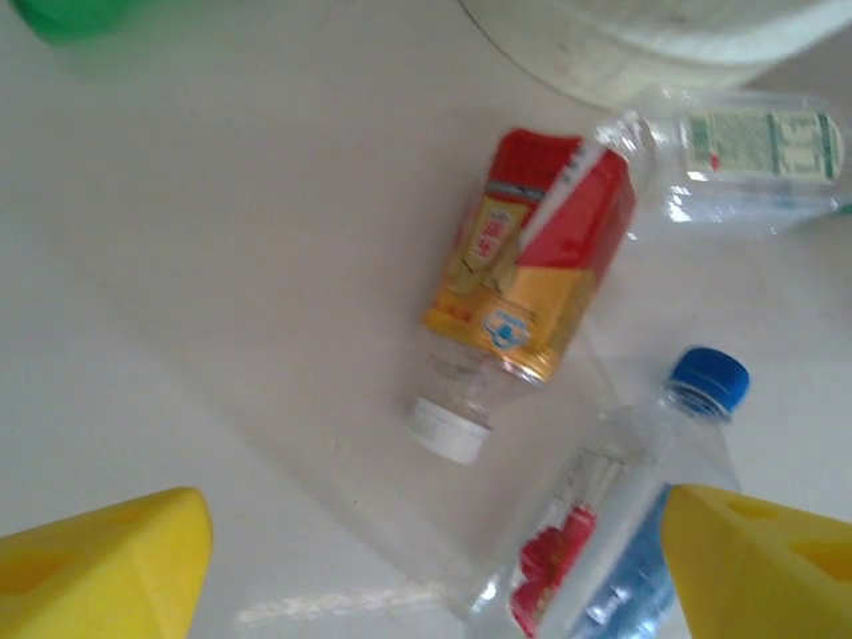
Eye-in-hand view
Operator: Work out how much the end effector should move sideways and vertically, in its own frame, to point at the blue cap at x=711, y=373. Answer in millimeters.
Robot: Shift 121 millimeters to the right and 48 millimeters down.
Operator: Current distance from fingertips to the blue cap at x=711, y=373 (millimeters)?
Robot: It measures 181 millimeters.
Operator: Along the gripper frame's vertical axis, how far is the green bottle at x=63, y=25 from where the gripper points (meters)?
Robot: Shift 0.089 meters up.
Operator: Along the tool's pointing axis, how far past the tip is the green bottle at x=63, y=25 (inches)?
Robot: 7.6 inches forward.
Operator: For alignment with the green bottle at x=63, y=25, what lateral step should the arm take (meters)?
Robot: About 0.164 meters to the left, I think.
